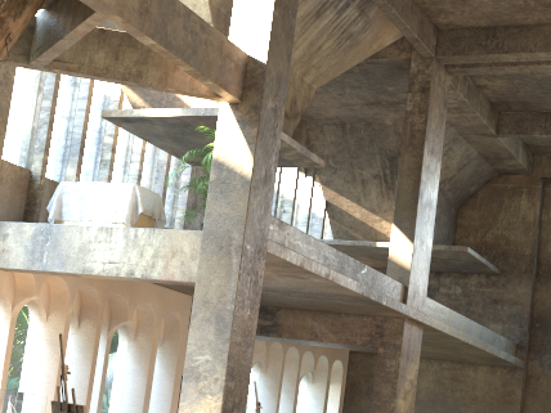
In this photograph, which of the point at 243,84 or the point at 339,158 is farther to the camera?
the point at 339,158

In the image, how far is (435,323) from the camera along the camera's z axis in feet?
73.0

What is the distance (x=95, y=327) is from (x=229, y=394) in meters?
5.47

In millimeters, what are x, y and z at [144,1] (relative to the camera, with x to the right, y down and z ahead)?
(-1467, -2287, 12689)

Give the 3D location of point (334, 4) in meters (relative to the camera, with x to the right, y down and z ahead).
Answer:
(0.96, -3.44, 19.79)

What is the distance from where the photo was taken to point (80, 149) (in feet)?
62.0

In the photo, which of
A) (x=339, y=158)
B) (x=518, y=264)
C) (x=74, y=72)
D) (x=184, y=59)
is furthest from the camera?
(x=518, y=264)

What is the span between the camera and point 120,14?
1224 cm

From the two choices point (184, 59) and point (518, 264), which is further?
point (518, 264)

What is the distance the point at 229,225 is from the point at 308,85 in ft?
22.6

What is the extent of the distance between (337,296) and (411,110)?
4.60 m

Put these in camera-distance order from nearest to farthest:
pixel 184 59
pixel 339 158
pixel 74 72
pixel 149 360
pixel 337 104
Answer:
pixel 184 59 → pixel 74 72 → pixel 149 360 → pixel 337 104 → pixel 339 158

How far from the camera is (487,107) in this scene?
26051 mm

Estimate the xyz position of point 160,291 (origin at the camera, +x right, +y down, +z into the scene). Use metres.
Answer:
(-2.16, 1.59, 21.08)

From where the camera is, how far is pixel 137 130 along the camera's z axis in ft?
62.6

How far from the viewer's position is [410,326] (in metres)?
21.4

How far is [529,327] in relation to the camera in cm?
2956

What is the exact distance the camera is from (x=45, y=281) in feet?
60.4

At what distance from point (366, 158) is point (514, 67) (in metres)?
6.13

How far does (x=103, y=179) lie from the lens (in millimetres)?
19749

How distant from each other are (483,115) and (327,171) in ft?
14.0

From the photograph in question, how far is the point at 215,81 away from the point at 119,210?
10.7 ft

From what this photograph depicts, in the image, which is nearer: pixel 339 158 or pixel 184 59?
pixel 184 59
